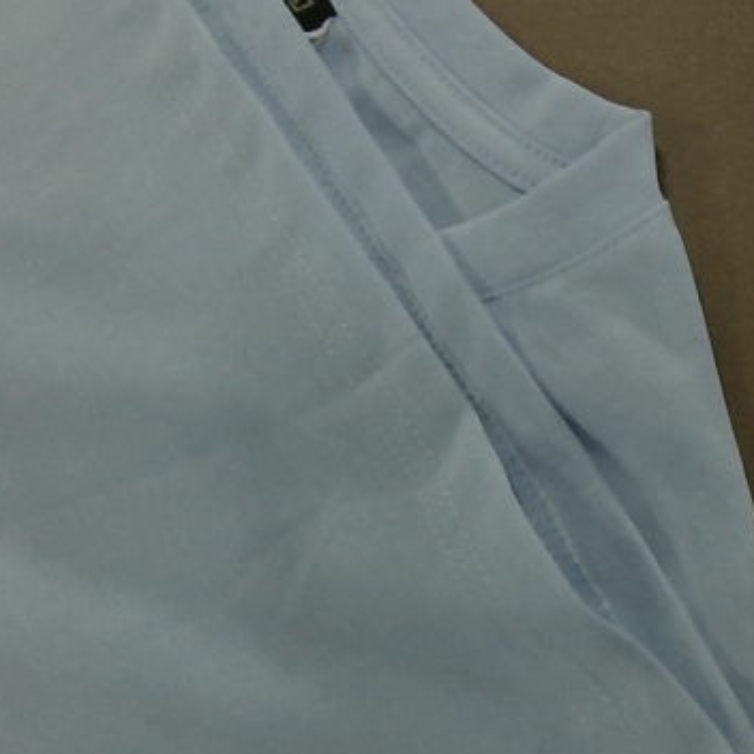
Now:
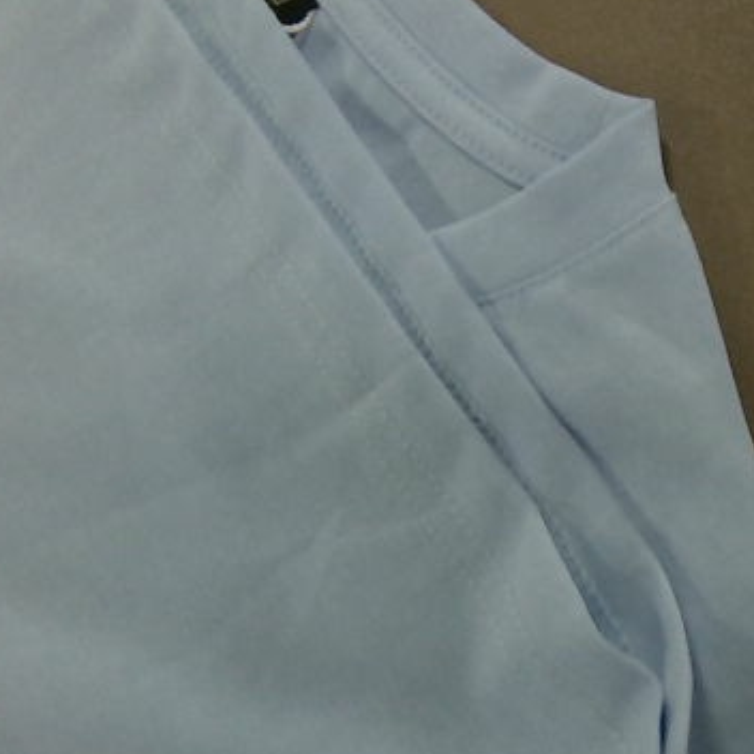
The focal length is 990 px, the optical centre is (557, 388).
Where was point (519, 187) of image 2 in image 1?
[522, 191]
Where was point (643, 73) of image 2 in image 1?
[643, 89]
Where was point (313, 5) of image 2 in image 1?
[331, 12]
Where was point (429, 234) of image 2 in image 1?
[437, 232]
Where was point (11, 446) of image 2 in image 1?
[35, 416]
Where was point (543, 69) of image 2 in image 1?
[546, 80]
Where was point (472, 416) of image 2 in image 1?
[473, 402]
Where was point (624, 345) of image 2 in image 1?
[615, 341]
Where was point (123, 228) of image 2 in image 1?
[146, 213]
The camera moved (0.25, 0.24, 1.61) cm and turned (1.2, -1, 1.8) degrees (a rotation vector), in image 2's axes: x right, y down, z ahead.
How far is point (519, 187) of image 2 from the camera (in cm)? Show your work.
Same point in image 1: (522, 191)
Lens distortion: small
Without the rotation = (522, 191) rotated by (-1.2, 1, -1.8) degrees = (534, 213)
Shift in y = 213 - 187 = 26 px
Pixels from centre = 213 - 388 = -175 px
Depth = (focal length · move down - pixels from centre · move ahead) / shift = (990 · 0.24 - (-175) · 1.61) / 26 = (237.6 - (-281.75)) / 26 = 519.35 / 26 = 20.0 cm
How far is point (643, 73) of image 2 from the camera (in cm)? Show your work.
Same point in image 1: (643, 89)
Lens distortion: small
Without the rotation = (643, 89) rotated by (-1.2, 1, -1.8) degrees = (651, 108)
Shift in y = 108 - 73 = 35 px
Pixels from centre = 108 - 388 = -280 px
Depth = (focal length · move down - pixels from centre · move ahead) / shift = (990 · 0.24 - (-280) · 1.61) / 35 = (237.6 - (-450.8)) / 35 = 688.4 / 35 = 19.7 cm
